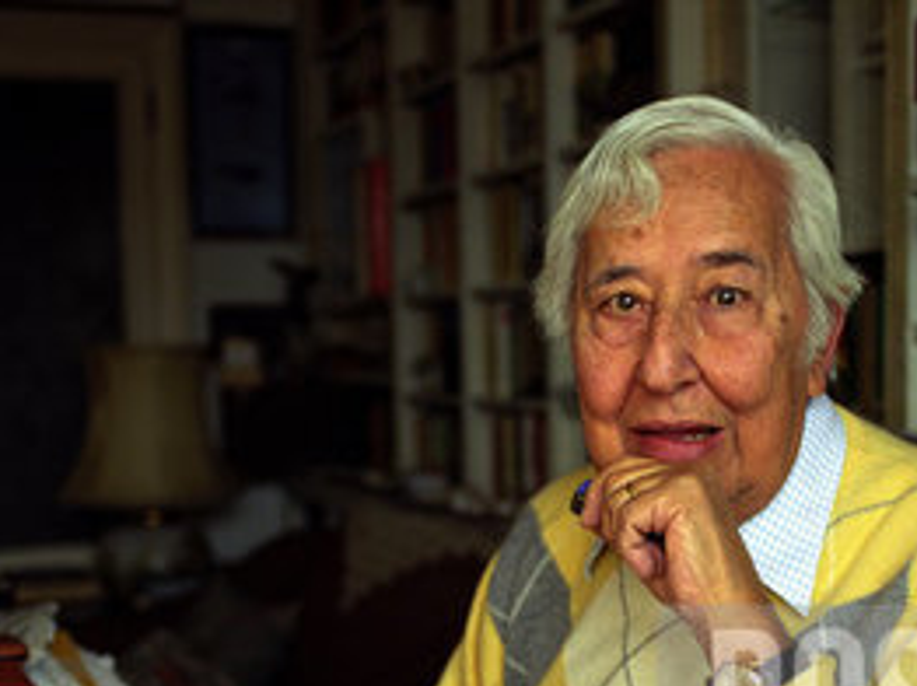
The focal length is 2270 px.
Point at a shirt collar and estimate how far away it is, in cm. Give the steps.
Position in the image: (792, 512)
Edges: (757, 572), (845, 425)
Apparent span = √((845 - 757)² + (572 - 425)²) = 171 px
Actual span ≈ 14.4 cm
Distance from the camera = focal length · actual span / apparent span = 2270 · 14.4 / 171 = 191.2 cm
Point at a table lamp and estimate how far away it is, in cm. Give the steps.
Position in the image: (148, 463)
Edges: (145, 348), (152, 582)
Apparent span = √((152 - 145)² + (582 - 348)²) = 234 px
Actual span ≈ 47.3 cm
Distance from the camera = focal length · actual span / apparent span = 2270 · 47.3 / 234 = 458.9 cm
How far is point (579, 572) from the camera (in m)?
2.08
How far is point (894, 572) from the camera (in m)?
1.86
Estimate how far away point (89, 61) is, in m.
5.37
